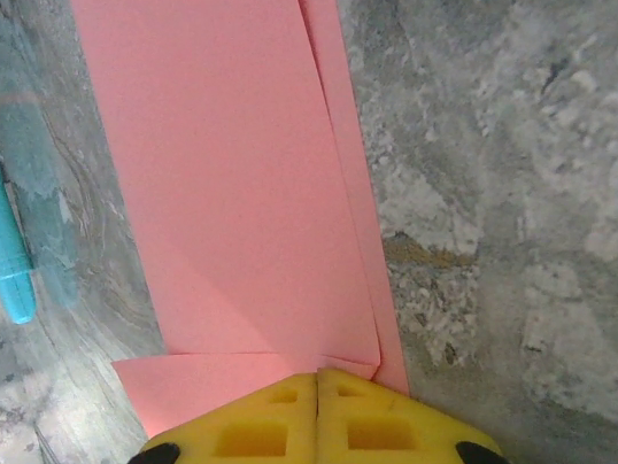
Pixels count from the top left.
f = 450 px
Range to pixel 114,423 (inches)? Seen from the camera, pixel 114,423 lies at a depth of 10 in.
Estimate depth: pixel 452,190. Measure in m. Along the camera's viewing axis, pixel 452,190 is 0.06 m out.
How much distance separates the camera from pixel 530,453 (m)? Pixel 530,453 appears at a camera distance of 0.06 m.
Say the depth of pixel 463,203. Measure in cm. The distance between the lens and pixel 463,203 is 6 cm.
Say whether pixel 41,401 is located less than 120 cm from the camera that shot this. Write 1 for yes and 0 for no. 1
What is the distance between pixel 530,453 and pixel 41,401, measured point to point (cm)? The direct distance between pixel 530,453 and pixel 41,401 works out to 61 cm.
